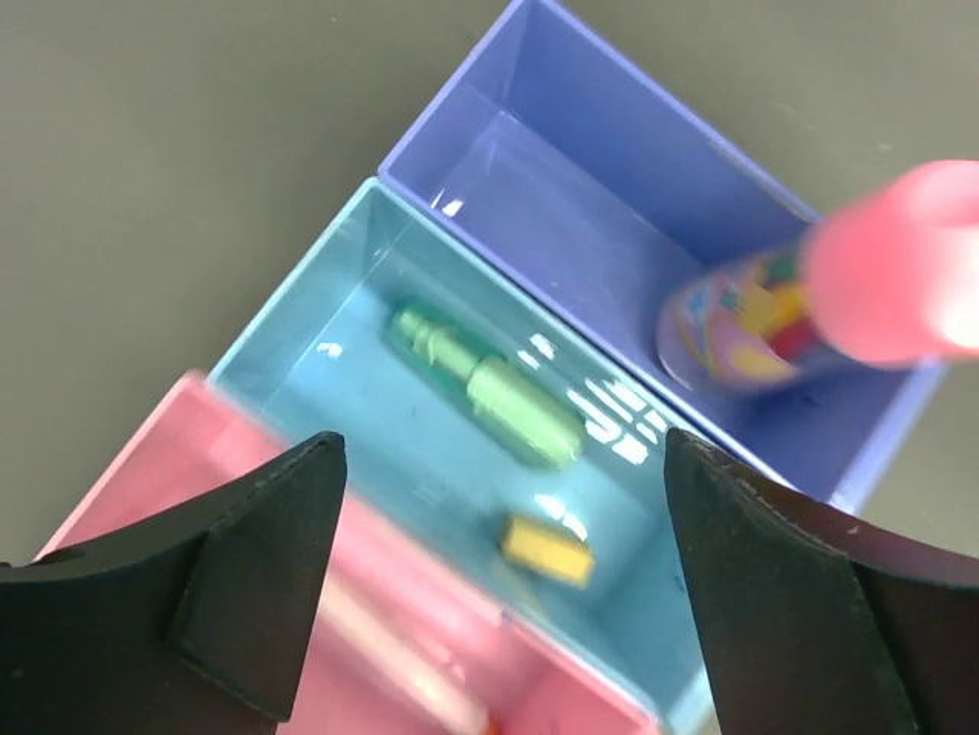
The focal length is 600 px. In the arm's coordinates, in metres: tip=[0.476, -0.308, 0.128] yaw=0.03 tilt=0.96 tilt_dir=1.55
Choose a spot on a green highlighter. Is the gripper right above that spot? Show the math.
Green highlighter: pixel (542, 429)
Going straight down, the gripper lands at: (489, 435)
Error right in the image ≈ 0.020 m
Error up in the image ≈ 0.002 m
Image right, in the arm's axes = (cos(yaw), sin(yaw)) = (cos(0.03), sin(0.03)) = (1.000, 0.030)
Image up, in the arm's axes = (-sin(yaw), cos(yaw)) = (-0.030, 1.000)
Move = error right · image right + error up · image up = 0.020 · (1.000, 0.030) + 0.002 · (-0.030, 1.000) = (0.020, 0.003) m
Target = tip + move = (0.476, -0.308) + (0.020, 0.003) = (0.496, -0.305) m
Length of the move = √(0.020² + 0.003²) = 0.02022 m
Lined up (within 0.02 m)? 0.02022 ≥ 0.02, so no
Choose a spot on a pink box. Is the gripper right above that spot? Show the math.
Pink box: pixel (491, 665)
Going straight down, the gripper lands at: (489, 435)
Error right in the image ≈ 0.000 m
Error up in the image ≈ -0.092 m
Image right, in the arm's axes = (cos(yaw), sin(yaw)) = (cos(0.03), sin(0.03)) = (1.000, 0.030)
Image up, in the arm's axes = (-sin(yaw), cos(yaw)) = (-0.030, 1.000)
Move = error right · image right + error up · image up = 0.000 · (1.000, 0.030) + (-0.092) · (-0.030, 1.000) = (0.003, -0.092) m
Target = tip + move = (0.476, -0.308) + (0.003, -0.092) = (0.479, -0.400) m
Length of the move = √(0.003² + (-0.092)²) = 0.092 m
Lined up (within 0.02 m)? 0.092 ≥ 0.02, so no
